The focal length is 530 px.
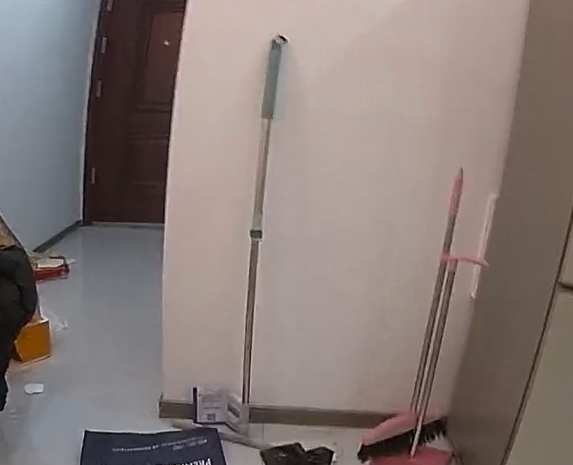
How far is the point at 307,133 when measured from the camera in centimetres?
146.0

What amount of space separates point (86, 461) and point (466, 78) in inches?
60.67

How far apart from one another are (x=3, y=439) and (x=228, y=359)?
78.2 cm

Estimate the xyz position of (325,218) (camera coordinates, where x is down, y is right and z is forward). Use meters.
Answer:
(-0.041, 0.108, 1.502)

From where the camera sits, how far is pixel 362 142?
146.2 centimetres

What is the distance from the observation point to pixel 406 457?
1392 mm

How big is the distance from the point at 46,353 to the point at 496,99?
6.133 feet

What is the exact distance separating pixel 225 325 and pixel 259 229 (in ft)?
1.05

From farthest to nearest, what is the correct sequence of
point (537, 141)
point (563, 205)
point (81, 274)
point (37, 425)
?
point (81, 274), point (37, 425), point (537, 141), point (563, 205)

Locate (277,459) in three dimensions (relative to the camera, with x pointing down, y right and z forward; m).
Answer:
(0.657, -0.036, 1.440)

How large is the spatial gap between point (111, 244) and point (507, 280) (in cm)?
290.5

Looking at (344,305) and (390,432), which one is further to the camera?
(344,305)

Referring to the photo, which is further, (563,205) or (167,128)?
(167,128)

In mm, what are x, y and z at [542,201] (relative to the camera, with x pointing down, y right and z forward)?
(-103, 612, 1185)

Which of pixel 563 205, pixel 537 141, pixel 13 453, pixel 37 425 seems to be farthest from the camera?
pixel 37 425

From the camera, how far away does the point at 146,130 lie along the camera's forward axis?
3993 mm

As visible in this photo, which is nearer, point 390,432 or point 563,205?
point 563,205

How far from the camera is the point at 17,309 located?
111.9 cm

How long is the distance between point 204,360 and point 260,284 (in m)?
0.31

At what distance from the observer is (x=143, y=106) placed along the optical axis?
3.96 metres

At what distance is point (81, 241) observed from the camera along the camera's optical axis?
364.9cm

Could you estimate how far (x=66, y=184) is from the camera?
3774mm

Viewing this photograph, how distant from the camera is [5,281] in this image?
1108mm
